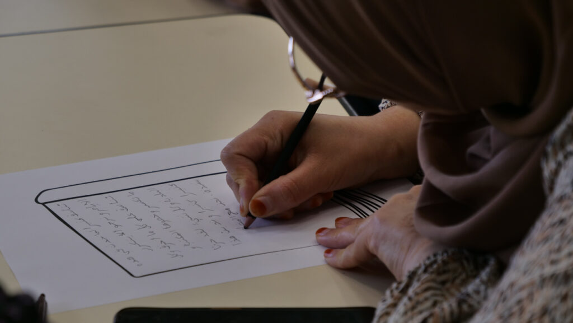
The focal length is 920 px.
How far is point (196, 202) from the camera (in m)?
0.79
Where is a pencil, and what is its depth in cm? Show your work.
Position in the image: (290, 146)
Opposite edges: (244, 228), (325, 76)
Size in pixels = sqrt((325 - 244)^2 + (228 - 76)^2) = 172 px
True size: about 14.9 cm
Depth = focal length * true size / size in pixels = 920 * 14.9 / 172 = 79.7 cm
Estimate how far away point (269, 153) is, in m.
0.81
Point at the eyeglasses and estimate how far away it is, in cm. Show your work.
Position in the image: (308, 87)
Opposite edges: (288, 38), (325, 97)
Size in pixels = sqrt((325 - 288)^2 + (97 - 38)^2) = 70 px
True size: about 5.0 cm
Depth = focal length * true size / size in pixels = 920 * 5.0 / 70 = 65.7 cm
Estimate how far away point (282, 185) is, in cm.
76.9
